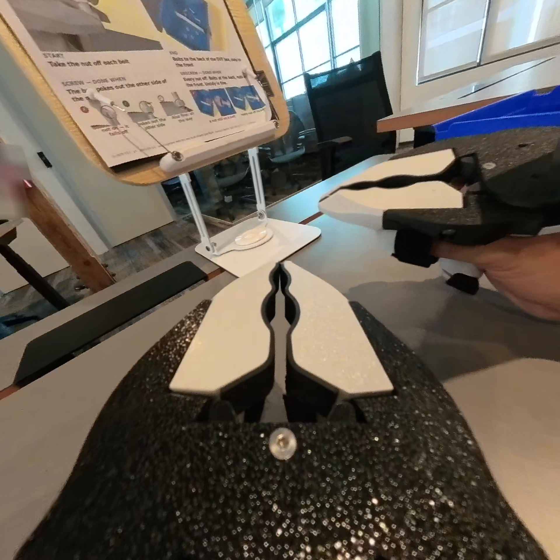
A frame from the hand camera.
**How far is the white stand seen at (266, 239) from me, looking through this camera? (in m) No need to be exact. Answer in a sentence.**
The camera is separated from the white stand seen at (266, 239) by 0.42m.

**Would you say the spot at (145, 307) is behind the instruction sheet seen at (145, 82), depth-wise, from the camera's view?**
yes

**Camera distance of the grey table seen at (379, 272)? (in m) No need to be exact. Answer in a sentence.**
Relative to the camera, the grey table seen at (379, 272) sits at a depth of 0.28m.

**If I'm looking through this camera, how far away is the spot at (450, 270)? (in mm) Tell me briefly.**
The camera is separated from the spot at (450, 270) by 206mm.

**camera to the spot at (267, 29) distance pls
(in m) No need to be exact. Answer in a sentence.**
The z-distance from the camera to the spot at (267, 29) is 4.54m.

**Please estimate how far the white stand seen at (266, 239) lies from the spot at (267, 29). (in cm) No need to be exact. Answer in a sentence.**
The direct distance between the white stand seen at (266, 239) and the spot at (267, 29) works out to 631cm.

